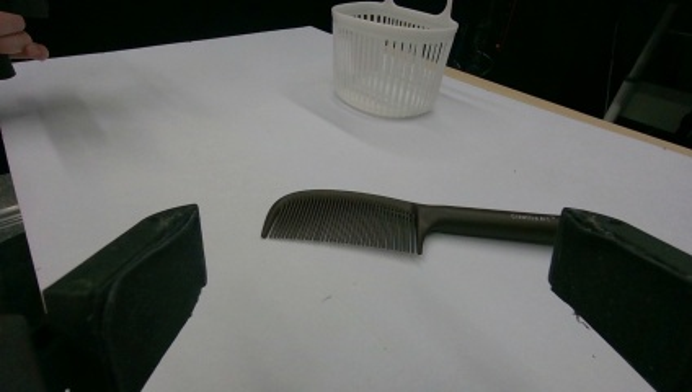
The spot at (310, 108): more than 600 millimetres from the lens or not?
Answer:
no
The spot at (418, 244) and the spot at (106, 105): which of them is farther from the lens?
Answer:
the spot at (106, 105)
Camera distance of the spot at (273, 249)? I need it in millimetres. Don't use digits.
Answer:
two hundred twenty-eight millimetres
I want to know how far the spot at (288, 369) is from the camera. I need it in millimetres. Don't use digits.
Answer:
one hundred sixty-seven millimetres
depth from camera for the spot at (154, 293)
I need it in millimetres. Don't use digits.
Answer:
sixty-six millimetres
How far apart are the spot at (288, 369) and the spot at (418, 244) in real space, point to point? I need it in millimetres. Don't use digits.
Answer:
one hundred nine millimetres
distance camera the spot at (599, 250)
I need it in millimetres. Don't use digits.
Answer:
seventy-one millimetres
